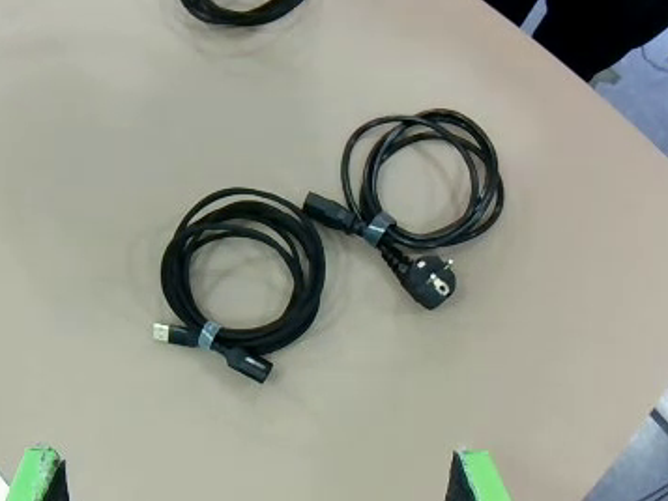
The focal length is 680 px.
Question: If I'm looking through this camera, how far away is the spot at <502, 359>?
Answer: It's 51.5cm away.

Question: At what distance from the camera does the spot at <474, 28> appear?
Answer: Maybe 61.8cm.

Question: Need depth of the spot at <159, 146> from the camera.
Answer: 56.1cm.

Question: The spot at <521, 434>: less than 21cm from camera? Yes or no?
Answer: No

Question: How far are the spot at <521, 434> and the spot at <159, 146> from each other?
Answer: roughly 37.4cm

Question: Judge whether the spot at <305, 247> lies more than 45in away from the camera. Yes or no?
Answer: No

